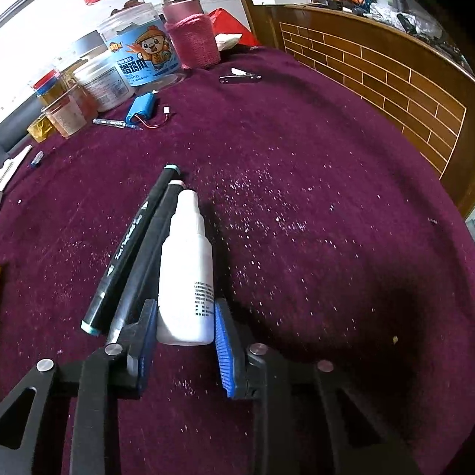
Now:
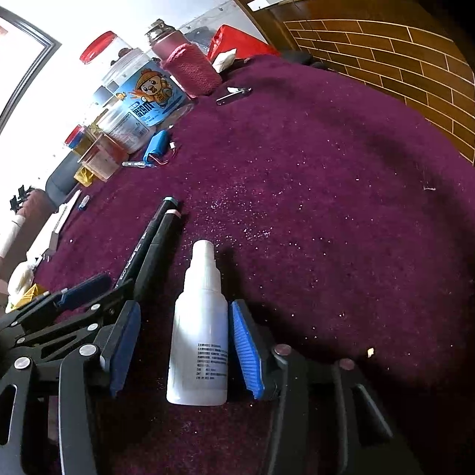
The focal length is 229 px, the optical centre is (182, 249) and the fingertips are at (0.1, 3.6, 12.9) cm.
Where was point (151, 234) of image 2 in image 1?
[154, 205]
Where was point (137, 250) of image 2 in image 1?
[137, 222]
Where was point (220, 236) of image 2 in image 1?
[249, 220]
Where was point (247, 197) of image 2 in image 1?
[274, 185]
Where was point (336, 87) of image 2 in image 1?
[356, 104]
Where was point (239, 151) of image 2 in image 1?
[257, 136]
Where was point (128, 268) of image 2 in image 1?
[126, 245]
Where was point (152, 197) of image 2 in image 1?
[139, 162]
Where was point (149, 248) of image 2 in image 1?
[151, 221]
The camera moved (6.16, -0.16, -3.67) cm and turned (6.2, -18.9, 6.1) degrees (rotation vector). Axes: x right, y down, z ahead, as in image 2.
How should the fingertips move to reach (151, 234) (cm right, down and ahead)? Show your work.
Match in image 1: (154, 205)
Lens distortion: small
With the camera's turn undone = (154, 205) rotated by (-6.2, 18.9, -6.1) degrees = (227, 229)
Shift in x = 227 - 151 = 76 px
Pixels from centre = 227 - 182 = 45 px
Depth = (focal length * move right - pixels from centre * move ahead) / shift = (229 * 6.16 - 45 * (-3.67)) / 76 = (1410.64 - (-165.15)) / 76 = 1575.79 / 76 = 20.7 cm
Right of the camera = (x - centre x) * depth / focal length = (151 - 182) * 20.7 / 229 = -2.8 cm
Down from the camera = (y - centre y) * depth / focal length = (234 - 249) * 20.7 / 229 = -1.4 cm
Offset = (right, down, depth) - fingertips = (-2.8, -1.4, 20.7) - (0.1, 3.6, 12.9) = (-2.9, -5.0, 7.8) cm
Would the fingertips close on that exact spot? no
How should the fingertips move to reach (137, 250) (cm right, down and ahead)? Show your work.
Match in image 1: (137, 222)
Lens distortion: small
With the camera's turn undone = (137, 222) rotated by (-6.2, 18.9, -6.1) degrees = (212, 248)
Shift in x = 212 - 137 = 75 px
Pixels from centre = 212 - 182 = 30 px
Depth = (focal length * move right - pixels from centre * move ahead) / shift = (229 * 6.16 - 30 * (-3.67)) / 75 = (1410.64 - (-110.1)) / 75 = 1520.74 / 75 = 20.3 cm
Right of the camera = (x - centre x) * depth / focal length = (137 - 182) * 20.3 / 229 = -4.0 cm
Down from the camera = (y - centre y) * depth / focal length = (250 - 249) * 20.3 / 229 = 0.1 cm
Offset = (right, down, depth) - fingertips = (-4.0, 0.1, 20.3) - (0.1, 3.6, 12.9) = (-4.1, -3.5, 7.4) cm
Would the fingertips close on that exact spot? no
